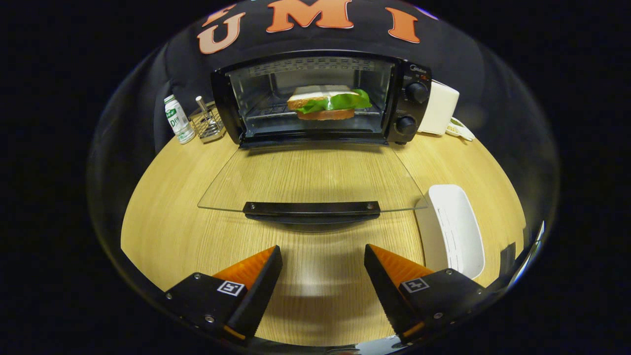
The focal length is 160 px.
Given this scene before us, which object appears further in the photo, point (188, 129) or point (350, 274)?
point (188, 129)

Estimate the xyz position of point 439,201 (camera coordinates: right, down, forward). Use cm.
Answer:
(12.6, 2.1, 13.6)

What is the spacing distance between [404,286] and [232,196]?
23.4 centimetres

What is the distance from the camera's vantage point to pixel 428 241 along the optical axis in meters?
0.136

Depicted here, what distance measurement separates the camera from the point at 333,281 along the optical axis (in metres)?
0.138

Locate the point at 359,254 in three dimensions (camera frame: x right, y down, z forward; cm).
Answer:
(4.2, 8.8, 15.6)

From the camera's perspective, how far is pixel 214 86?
0.512ft

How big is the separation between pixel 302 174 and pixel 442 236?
20.2 centimetres

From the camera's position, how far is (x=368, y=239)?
0.168 m

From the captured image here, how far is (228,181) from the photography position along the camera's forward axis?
23.3cm

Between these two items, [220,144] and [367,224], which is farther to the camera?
[220,144]

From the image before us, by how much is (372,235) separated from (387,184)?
0.092 m

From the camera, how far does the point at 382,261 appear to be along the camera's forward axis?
107 mm

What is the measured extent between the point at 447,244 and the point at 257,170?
0.276 m

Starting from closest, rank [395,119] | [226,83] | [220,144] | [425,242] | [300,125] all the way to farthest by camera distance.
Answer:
1. [425,242]
2. [226,83]
3. [395,119]
4. [300,125]
5. [220,144]

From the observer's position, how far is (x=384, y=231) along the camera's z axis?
17.2cm

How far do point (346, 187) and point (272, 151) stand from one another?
153mm

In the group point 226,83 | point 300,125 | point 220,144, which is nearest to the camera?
point 226,83

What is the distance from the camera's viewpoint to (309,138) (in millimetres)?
252

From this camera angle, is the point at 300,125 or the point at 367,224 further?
the point at 300,125

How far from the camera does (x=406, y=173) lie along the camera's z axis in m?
0.233

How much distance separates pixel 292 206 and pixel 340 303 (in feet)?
0.418

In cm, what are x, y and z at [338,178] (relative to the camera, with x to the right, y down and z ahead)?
(2.6, -0.9, 22.9)
